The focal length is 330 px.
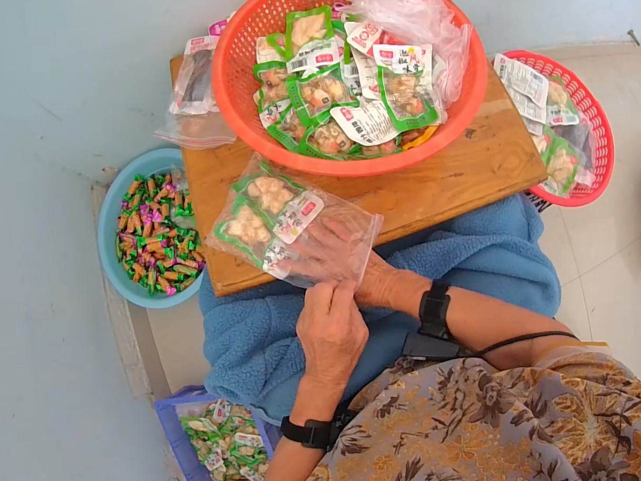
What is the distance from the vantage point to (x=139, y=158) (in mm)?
951

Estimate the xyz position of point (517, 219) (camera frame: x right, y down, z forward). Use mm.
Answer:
(343, -33, 501)

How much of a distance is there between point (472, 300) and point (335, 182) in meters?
0.27

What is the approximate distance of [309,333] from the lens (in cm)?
37.1

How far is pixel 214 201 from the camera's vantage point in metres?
0.52

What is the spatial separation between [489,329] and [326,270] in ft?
0.73

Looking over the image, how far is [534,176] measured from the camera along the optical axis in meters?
0.48

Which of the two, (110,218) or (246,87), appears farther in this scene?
(110,218)

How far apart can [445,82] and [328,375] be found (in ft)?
1.37

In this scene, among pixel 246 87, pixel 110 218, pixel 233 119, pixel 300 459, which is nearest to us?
pixel 300 459

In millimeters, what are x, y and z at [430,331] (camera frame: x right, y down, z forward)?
(137, 115, 387)

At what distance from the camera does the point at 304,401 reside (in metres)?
0.37

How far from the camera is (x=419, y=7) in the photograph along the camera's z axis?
0.40m

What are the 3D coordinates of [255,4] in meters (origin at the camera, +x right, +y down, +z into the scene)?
(-0.102, -0.372, 0.415)

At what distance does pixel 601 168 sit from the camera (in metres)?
0.56

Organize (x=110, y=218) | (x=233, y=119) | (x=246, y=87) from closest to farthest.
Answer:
(x=233, y=119)
(x=246, y=87)
(x=110, y=218)

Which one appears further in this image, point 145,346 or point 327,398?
point 145,346

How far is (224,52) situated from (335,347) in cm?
42.8

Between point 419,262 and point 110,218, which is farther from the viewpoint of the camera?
point 110,218

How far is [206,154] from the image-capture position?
0.53m

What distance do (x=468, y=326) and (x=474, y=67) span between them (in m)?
0.34

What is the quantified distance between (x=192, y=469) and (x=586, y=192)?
4.429ft

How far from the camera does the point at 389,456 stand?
0.26 metres
